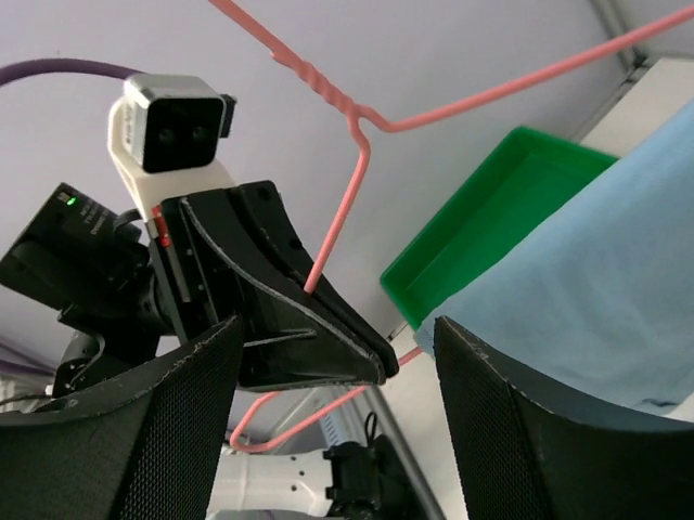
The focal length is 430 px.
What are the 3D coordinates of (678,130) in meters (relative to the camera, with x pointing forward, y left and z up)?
(0.188, -0.149, 0.060)

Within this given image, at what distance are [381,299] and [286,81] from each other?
1.427 ft

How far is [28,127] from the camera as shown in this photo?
526mm

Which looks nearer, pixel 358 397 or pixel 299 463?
pixel 299 463

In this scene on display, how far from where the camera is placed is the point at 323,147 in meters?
0.654

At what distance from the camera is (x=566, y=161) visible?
0.670 metres

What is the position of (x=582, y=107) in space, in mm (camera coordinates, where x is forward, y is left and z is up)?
(760, -426, 282)

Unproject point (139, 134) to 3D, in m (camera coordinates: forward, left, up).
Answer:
(0.196, 0.096, 0.060)

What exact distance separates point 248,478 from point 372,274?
0.418 meters

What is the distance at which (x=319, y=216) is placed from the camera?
709 millimetres

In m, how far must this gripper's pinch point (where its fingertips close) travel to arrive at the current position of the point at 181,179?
0.126

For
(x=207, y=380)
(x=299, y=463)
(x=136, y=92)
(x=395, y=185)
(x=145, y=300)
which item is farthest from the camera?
(x=395, y=185)

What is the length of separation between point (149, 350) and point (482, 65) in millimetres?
631

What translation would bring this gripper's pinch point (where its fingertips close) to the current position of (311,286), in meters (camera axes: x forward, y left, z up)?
(0.042, 0.012, 0.010)

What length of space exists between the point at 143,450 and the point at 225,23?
0.584 m

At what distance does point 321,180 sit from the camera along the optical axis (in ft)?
2.226

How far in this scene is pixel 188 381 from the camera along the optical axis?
0.095 m

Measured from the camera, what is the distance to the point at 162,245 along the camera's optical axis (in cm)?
20.1

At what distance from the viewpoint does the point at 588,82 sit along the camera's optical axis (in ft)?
2.414

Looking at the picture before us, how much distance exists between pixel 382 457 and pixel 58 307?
0.524 m

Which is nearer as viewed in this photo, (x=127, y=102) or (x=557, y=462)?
(x=557, y=462)

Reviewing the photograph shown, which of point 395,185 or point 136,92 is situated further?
point 395,185

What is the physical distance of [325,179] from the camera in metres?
0.680

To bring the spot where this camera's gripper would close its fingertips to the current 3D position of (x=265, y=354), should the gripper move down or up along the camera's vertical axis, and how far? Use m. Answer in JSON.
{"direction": "down", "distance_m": 0.025}

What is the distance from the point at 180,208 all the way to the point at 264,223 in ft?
0.129

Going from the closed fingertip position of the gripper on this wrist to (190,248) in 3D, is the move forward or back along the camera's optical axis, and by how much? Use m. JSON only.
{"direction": "forward", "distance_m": 0.051}

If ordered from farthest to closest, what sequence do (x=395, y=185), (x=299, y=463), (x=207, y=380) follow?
(x=395, y=185)
(x=299, y=463)
(x=207, y=380)
